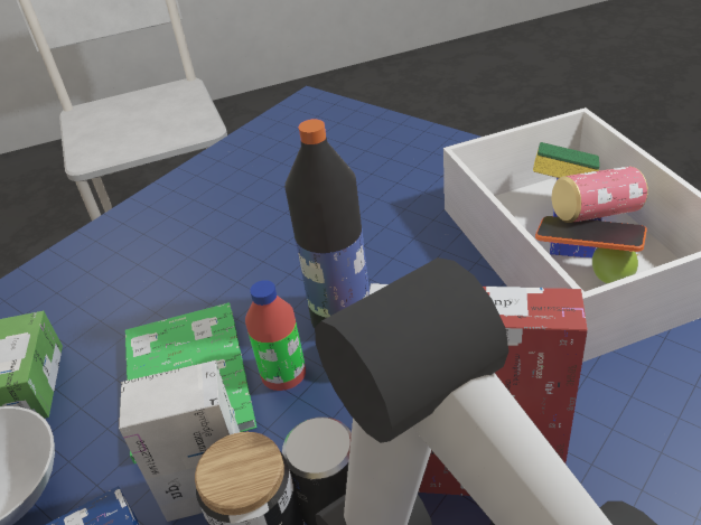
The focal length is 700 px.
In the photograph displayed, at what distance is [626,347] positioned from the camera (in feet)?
2.999

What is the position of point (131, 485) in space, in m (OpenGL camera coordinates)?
(-0.257, -0.261, -0.838)

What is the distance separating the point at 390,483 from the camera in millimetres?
496

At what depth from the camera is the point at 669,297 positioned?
0.883 metres

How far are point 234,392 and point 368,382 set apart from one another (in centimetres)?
57.3

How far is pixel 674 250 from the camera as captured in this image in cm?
103.0

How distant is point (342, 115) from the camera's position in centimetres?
145.9

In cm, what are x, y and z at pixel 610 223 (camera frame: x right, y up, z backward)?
(36.6, 5.5, -97.8)

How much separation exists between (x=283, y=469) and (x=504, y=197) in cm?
68.1

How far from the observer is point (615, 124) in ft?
8.657

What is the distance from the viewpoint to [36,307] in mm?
1098

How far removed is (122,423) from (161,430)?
0.038m

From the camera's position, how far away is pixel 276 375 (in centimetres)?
90.2

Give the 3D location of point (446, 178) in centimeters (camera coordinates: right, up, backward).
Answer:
(15.5, 13.6, -113.1)

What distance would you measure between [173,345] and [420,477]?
1.794 ft

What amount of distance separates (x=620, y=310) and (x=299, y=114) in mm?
844

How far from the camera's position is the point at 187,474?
750mm
